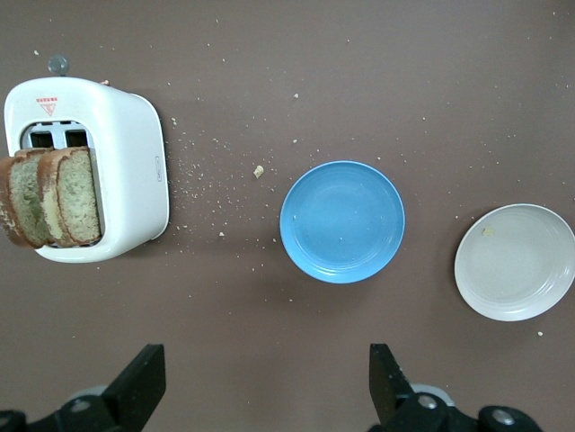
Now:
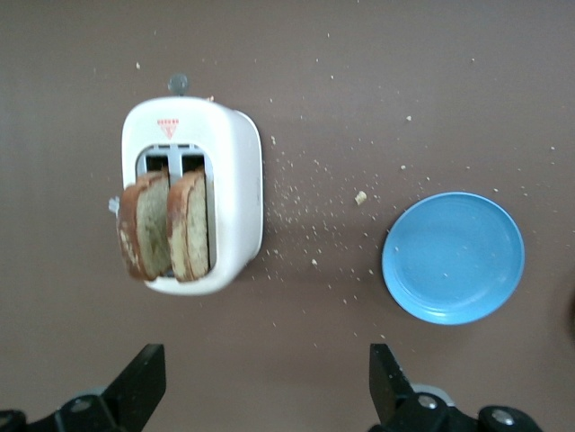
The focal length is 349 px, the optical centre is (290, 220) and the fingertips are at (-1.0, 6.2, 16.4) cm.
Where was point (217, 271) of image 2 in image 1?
[107, 238]
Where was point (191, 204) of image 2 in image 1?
[66, 173]
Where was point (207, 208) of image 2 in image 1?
[93, 180]
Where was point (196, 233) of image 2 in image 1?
[78, 201]
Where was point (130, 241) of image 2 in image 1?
[5, 207]
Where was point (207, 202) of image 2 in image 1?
[92, 174]
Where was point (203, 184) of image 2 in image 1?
[86, 157]
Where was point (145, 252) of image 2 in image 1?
[25, 219]
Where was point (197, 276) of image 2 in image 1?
[80, 241]
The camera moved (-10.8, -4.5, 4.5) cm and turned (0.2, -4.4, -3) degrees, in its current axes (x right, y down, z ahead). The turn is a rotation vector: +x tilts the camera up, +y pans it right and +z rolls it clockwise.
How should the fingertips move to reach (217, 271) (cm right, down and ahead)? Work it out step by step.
Match in image 1: (107, 238)
Lens distortion: small
Corrected for the turn = (107, 238) rotated by (-0.2, 4.4, 3) degrees = (139, 230)
Shift in x = 139 - 217 = -78 px
Pixels from centre = 139 - 290 = -151 px
Depth = (focal length * move right - pixels from centre * move ahead) / shift = (349 * (-10.8) - (-151) * 4.5) / (-78) = (-3769.2 - (-679.5)) / (-78) = -3089.7 / (-78) = 39.6 cm
Right of the camera = (x - centre x) * depth / focal length = (217 - 290) * 39.6 / 349 = -8.3 cm
Down from the camera = (y - centre y) * depth / focal length = (271 - 220) * 39.6 / 349 = 5.8 cm
From the fingertips = (right, down, depth) - fingertips = (-8.3, 5.8, 39.6) - (-1.0, 6.2, 16.4) = (-7.3, -0.4, 23.2) cm
Between the fingers? no
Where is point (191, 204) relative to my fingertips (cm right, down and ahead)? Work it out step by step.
Match in image 1: (66, 173)
Lens distortion: small
Corrected for the turn = (66, 173) rotated by (-0.2, 4.4, 3) degrees = (105, 166)
Shift in x = 105 - 191 = -86 px
Pixels from centre = 105 - 290 = -185 px
Depth = (focal length * move right - pixels from centre * move ahead) / shift = (349 * (-10.8) - (-185) * 4.5) / (-86) = (-3769.2 - (-832.5)) / (-86) = -2936.7 / (-86) = 34.1 cm
Right of the camera = (x - centre x) * depth / focal length = (191 - 290) * 34.1 / 349 = -9.7 cm
Down from the camera = (y - centre y) * depth / focal length = (204 - 220) * 34.1 / 349 = -1.6 cm
From the fingertips = (right, down, depth) - fingertips = (-9.7, -1.6, 34.1) - (-1.0, 6.2, 16.4) = (-8.7, -7.8, 17.7) cm
Between the fingers? no
